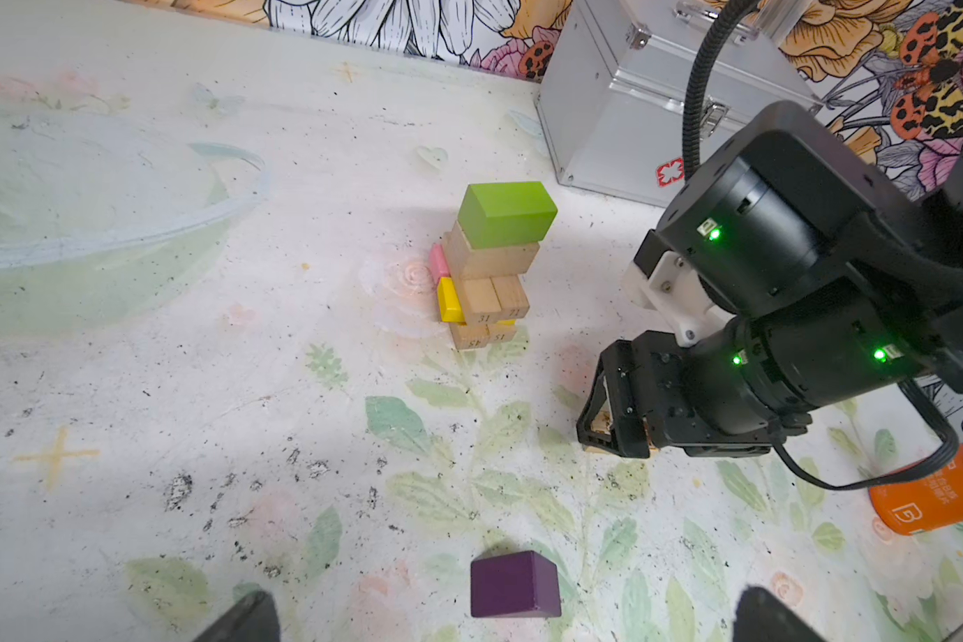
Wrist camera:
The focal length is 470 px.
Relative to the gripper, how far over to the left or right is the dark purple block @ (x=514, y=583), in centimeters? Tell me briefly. Should be 0.5cm to the right.
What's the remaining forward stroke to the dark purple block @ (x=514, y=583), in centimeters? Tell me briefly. About 12.4cm.
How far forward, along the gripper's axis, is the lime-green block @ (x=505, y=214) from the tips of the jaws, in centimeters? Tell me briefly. About 25.5cm, forward only.
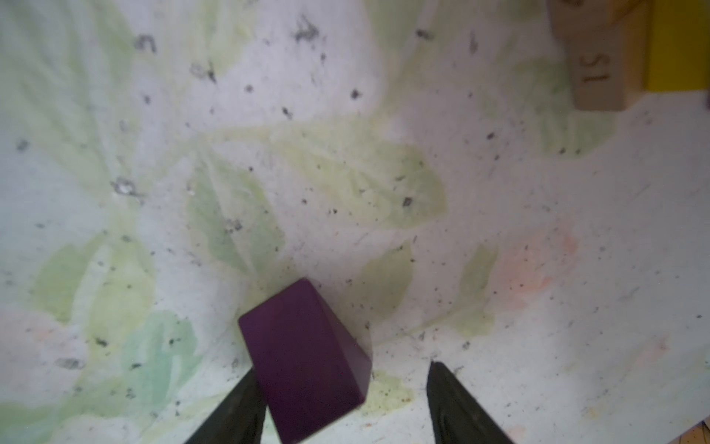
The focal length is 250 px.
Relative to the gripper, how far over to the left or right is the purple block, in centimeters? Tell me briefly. Should be 1.0cm to the left.
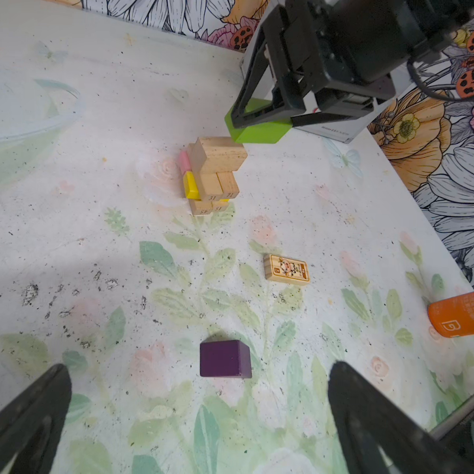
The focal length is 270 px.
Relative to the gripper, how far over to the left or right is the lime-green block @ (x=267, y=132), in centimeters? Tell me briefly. Should be 7.0cm to the right.
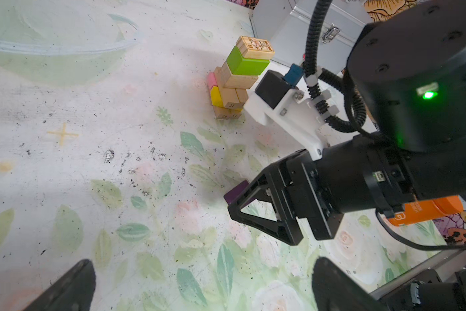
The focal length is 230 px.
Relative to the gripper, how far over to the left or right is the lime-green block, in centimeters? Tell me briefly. Should be 6.4cm to the right.
